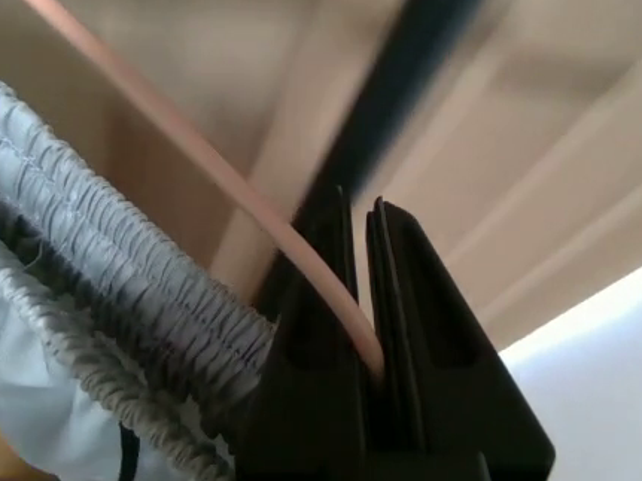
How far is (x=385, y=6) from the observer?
1.285 feet

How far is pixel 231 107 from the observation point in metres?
0.434

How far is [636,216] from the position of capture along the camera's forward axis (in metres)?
0.678

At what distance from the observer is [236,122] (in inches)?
17.86

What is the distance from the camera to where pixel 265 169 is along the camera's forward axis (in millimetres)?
534

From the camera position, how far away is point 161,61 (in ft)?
1.206
